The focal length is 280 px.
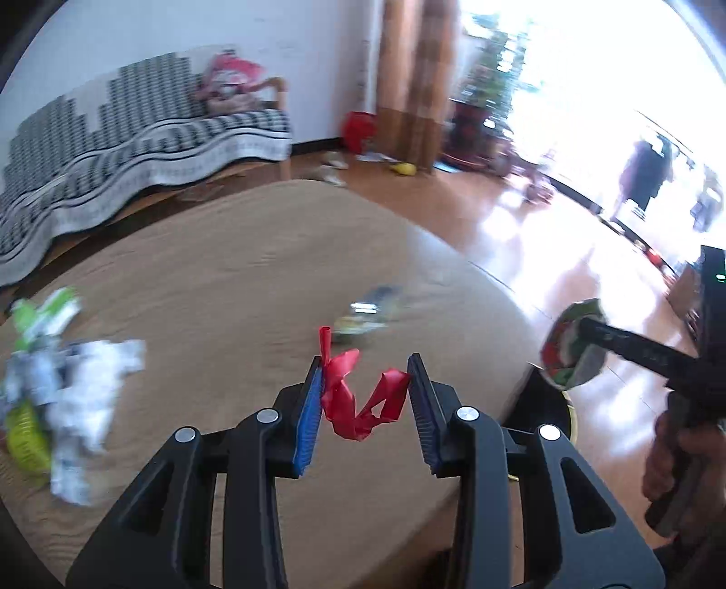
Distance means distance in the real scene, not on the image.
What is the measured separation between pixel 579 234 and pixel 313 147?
2207mm

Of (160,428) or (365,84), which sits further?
(365,84)

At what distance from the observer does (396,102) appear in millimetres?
1702

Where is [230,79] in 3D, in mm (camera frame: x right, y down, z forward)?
(-674, -1080, 966)

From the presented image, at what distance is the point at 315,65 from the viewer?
4.923 feet

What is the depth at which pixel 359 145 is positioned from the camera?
6.715ft

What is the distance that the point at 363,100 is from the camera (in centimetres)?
197.1

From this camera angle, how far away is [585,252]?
1.425 meters

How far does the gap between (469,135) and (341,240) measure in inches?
87.98

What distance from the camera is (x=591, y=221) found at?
194.9 centimetres

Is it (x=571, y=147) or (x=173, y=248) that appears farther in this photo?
(x=571, y=147)

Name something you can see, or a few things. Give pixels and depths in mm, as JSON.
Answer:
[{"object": "potted plant", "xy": [486, 82], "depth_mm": 1669}, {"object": "crumpled red ribbon", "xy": [342, 407], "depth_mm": 108}, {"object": "tan table", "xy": [236, 254], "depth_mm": 327}, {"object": "pink bag", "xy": [232, 77], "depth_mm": 970}, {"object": "smaller blurred wrapper", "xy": [368, 313], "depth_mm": 265}, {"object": "red container", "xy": [359, 129], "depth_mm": 1989}]

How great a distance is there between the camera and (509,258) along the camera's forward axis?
3.937 ft

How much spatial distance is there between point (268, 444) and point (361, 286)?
0.250m

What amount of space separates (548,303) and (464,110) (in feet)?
5.762

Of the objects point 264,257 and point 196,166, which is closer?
point 264,257

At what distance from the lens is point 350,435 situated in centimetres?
11.1

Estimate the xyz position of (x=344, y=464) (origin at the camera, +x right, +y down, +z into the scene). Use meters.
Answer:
(-0.014, 0.123, 0.173)
